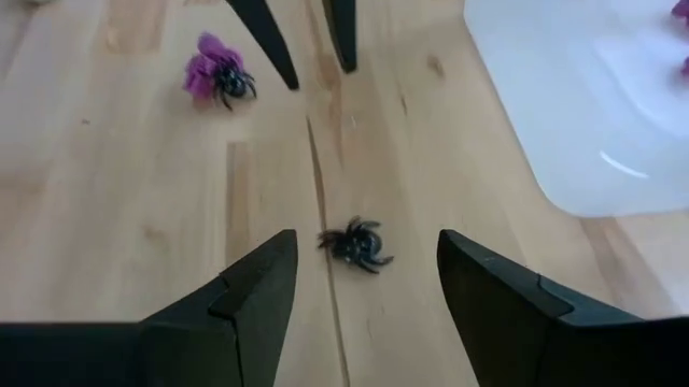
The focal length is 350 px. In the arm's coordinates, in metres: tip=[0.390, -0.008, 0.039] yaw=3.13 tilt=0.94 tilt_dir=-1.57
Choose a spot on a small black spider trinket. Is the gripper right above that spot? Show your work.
Small black spider trinket: at (355, 245)
Spot straight below the gripper: (366, 294)
Offset right in the picture ≈ -0.004 m
Offset up in the picture ≈ 0.021 m
Picture right, in the arm's axes = (cos(yaw), sin(yaw)) = (cos(3.13), sin(3.13)) = (-1.000, 0.012)
Picture up, in the arm's axes = (-sin(yaw), cos(yaw)) = (-0.012, -1.000)
Move = offset right × picture right + offset up × picture up = -0.004 × (-1.000, 0.012) + 0.021 × (-0.012, -1.000) = (0.004, -0.021) m
Goal = tip + move = (0.390, -0.008) + (0.004, -0.021) = (0.394, -0.029) m
Length of the move = √(0.004² + (-0.021)²) = 0.021 m
Lined up (within 0.02 m)? 0.021 ≥ 0.02, so no
